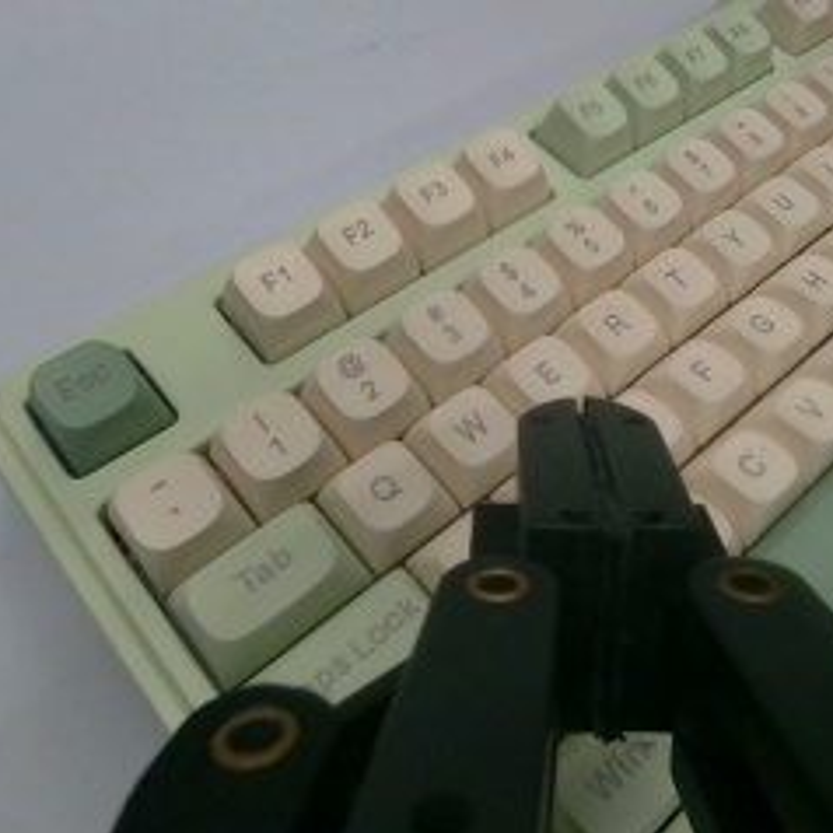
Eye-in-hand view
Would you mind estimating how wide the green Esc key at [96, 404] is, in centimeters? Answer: roughly 1.9 cm
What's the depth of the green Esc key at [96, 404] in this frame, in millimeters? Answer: roughly 126 mm
